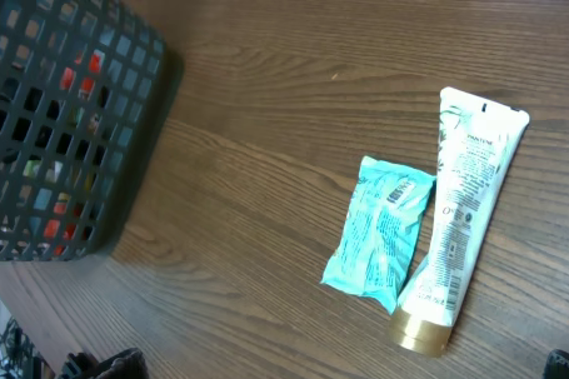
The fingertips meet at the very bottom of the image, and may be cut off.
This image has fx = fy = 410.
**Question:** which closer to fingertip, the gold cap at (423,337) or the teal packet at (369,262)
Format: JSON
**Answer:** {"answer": "gold cap"}

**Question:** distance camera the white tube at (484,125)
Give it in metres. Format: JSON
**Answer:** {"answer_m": 0.315}

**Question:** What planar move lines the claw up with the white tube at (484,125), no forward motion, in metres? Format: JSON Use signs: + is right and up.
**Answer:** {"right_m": 0.109, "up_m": 0.010}

